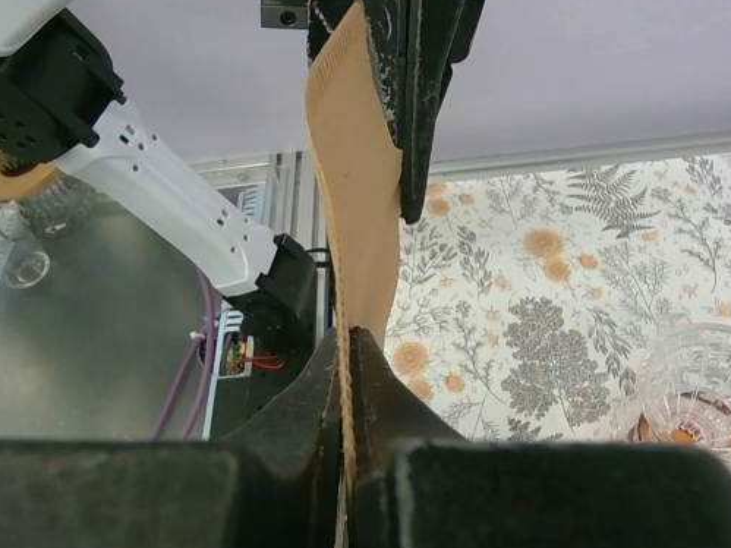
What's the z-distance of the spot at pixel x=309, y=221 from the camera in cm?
76.7
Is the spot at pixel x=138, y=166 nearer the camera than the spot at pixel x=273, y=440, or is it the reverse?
spot at pixel x=273, y=440
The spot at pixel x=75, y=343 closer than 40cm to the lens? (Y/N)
N
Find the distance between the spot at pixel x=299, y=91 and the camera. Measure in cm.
76.2
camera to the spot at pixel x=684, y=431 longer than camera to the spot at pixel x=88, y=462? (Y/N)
Y
